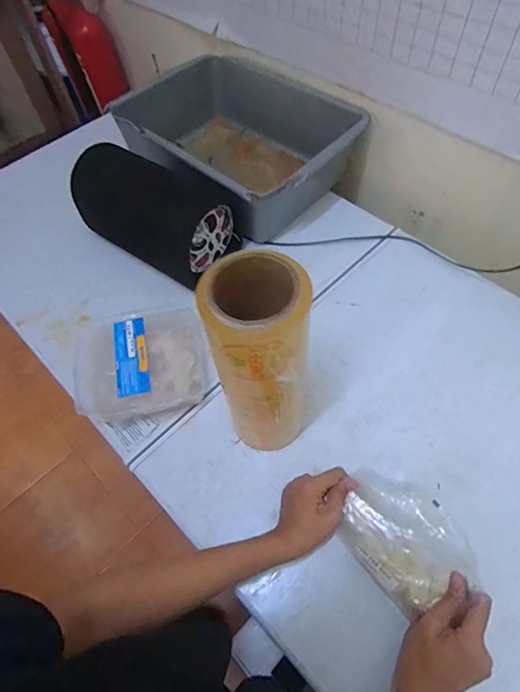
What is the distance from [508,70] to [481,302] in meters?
0.351

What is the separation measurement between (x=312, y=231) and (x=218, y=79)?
0.492 meters

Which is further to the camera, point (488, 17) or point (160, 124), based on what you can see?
point (160, 124)

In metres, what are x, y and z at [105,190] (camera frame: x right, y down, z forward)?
(-0.308, -0.309, 0.835)

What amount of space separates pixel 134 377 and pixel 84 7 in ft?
3.842

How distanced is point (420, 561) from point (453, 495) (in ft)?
0.386

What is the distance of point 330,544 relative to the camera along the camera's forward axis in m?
0.565

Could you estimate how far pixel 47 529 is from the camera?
1.395 metres

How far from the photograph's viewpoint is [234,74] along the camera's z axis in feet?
3.332

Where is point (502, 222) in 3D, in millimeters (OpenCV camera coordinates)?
(473, -242, 819)

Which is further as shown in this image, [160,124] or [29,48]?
[29,48]

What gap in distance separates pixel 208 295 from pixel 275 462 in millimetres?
327

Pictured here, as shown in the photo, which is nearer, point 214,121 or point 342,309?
point 342,309

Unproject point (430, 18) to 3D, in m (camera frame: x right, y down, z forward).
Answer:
(0.262, -0.505, 0.646)

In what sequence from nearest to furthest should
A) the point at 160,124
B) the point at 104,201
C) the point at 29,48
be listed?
the point at 104,201 → the point at 160,124 → the point at 29,48

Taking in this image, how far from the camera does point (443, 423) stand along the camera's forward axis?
633mm

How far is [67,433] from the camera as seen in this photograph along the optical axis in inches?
65.38

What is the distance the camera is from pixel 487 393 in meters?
0.655

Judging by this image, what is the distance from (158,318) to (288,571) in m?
0.435

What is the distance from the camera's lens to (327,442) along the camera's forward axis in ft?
2.035

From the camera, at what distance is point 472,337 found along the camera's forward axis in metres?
0.704

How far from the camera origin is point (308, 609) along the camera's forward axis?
21.48 inches

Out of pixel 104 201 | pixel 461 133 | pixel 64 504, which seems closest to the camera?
pixel 461 133
